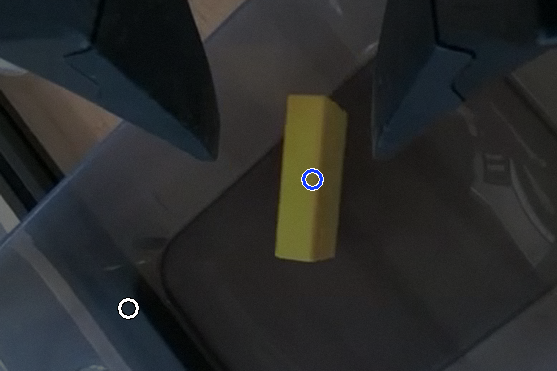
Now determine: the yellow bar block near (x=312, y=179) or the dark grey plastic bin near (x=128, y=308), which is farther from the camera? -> dark grey plastic bin
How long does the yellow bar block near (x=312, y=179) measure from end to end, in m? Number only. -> 0.061
